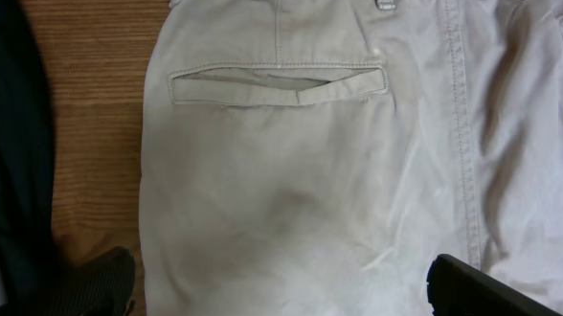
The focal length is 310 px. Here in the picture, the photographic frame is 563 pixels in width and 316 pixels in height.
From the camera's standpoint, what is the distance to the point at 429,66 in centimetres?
23.3

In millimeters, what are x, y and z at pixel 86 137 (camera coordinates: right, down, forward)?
(-136, -14, 216)

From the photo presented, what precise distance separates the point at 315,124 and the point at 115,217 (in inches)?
6.33

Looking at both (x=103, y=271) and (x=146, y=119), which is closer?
(x=103, y=271)

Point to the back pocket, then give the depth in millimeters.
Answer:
[278, 82], 224 millimeters

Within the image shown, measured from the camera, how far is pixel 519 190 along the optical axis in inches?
9.96

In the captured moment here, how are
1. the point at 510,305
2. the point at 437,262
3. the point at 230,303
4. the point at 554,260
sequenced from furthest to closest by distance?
the point at 554,260, the point at 230,303, the point at 437,262, the point at 510,305

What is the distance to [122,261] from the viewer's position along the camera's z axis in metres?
0.089

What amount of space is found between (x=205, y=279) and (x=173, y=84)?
146 mm

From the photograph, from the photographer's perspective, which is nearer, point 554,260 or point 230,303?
point 230,303

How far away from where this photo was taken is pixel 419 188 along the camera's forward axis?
245 millimetres

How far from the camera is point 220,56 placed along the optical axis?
218 mm

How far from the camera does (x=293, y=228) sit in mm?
239

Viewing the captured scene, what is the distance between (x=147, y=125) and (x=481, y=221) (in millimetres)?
272

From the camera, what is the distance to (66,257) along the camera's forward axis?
0.737ft

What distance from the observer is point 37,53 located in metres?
0.205

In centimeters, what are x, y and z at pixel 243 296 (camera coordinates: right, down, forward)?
(-2.9, 10.8, 24.2)

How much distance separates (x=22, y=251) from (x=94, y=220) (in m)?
0.042
